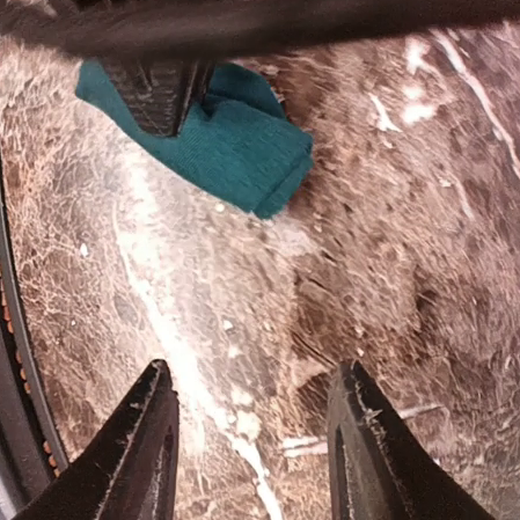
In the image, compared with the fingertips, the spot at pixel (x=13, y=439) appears lower.
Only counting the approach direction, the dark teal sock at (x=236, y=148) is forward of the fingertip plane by 7 cm.
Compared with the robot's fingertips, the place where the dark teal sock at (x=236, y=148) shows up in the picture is higher.
